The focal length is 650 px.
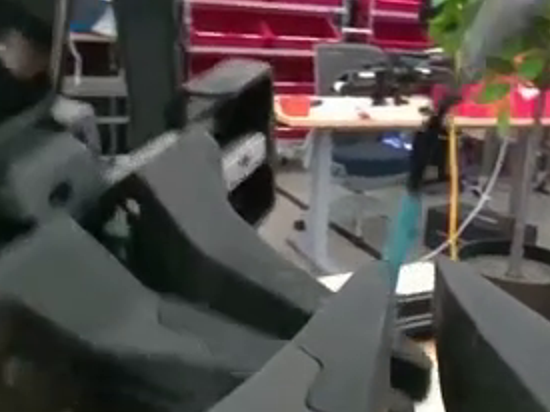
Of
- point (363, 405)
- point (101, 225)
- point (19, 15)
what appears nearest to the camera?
point (363, 405)

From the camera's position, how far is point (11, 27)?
0.135 meters

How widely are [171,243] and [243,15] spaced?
4.310 metres

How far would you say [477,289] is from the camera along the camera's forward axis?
0.295 ft

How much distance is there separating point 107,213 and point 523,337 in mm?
112

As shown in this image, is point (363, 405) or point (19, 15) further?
point (19, 15)

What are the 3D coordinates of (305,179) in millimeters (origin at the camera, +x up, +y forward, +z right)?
(185, 4355, 214)

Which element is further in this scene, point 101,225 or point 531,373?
point 101,225

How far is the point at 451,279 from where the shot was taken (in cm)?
9.5

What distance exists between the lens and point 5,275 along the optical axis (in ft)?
0.396

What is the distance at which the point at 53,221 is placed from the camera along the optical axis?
0.463 ft

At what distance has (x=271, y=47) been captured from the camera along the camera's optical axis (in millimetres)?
4299

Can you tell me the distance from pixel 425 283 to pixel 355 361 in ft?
2.330

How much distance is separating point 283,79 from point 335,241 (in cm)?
152.5

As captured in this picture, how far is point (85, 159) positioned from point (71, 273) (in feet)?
0.121

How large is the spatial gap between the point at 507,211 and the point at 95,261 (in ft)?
11.581

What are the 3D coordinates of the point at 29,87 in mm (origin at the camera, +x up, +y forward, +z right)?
(26, 147, -53)

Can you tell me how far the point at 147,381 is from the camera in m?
0.122

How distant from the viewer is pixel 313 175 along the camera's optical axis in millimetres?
2988

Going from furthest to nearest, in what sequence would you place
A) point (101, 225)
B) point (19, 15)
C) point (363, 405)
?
point (101, 225) > point (19, 15) > point (363, 405)

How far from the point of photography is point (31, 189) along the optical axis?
14.1 centimetres

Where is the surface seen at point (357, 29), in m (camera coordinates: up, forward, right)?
(1.267, 4.535, 0.594)
